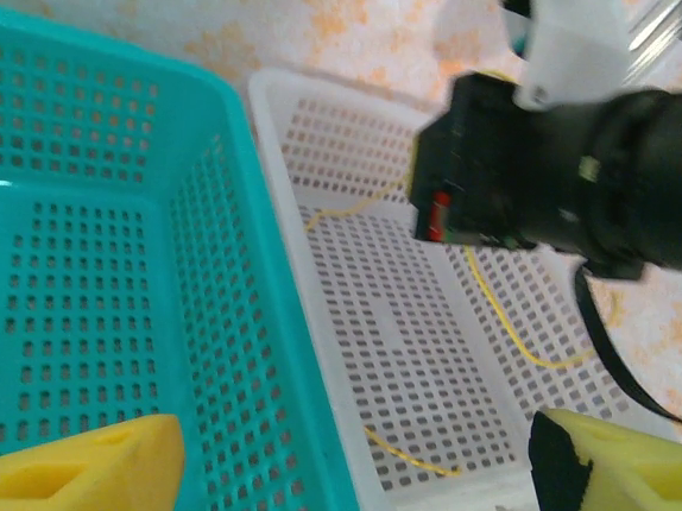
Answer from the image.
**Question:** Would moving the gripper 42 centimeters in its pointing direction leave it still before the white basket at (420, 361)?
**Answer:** No

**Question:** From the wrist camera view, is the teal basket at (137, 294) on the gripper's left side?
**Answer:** Yes

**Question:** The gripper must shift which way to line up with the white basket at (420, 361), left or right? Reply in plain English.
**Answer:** right

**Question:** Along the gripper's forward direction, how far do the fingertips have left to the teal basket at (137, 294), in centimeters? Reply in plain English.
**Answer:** Approximately 19.5 centimeters.

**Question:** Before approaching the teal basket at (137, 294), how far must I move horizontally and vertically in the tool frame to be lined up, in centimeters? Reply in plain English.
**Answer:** The alignment correction needed for the teal basket at (137, 294) in the gripper's frame is 14.4 centimeters to the left and 8.0 centimeters down.

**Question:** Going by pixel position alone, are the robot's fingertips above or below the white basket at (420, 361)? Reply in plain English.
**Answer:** The robot's fingertips appear below the white basket at (420, 361) in the shot.

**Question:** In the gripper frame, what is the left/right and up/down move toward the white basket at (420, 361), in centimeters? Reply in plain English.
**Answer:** The gripper should go 5.3 centimeters to the right and 16.9 centimeters down.

